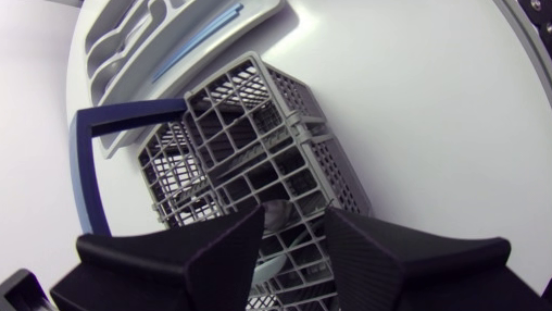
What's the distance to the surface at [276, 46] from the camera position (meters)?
0.260 meters
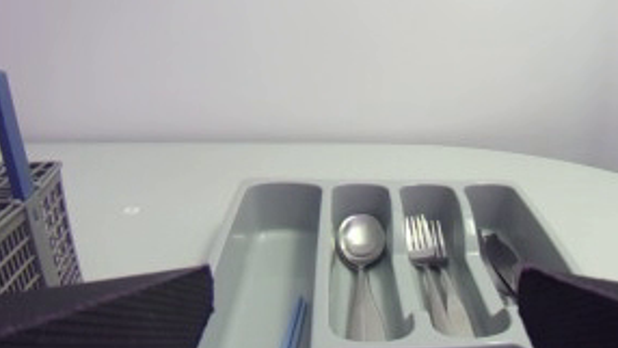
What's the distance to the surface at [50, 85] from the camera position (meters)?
0.803 meters
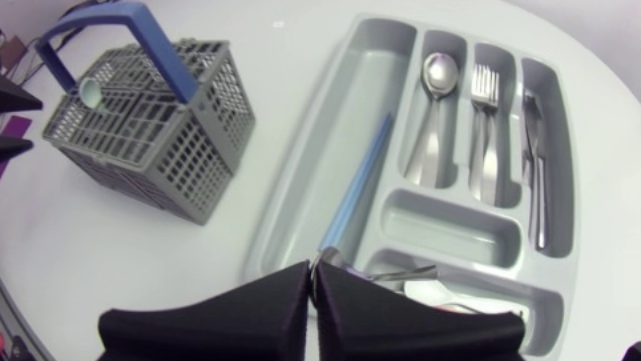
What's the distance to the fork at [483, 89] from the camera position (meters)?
0.329 meters
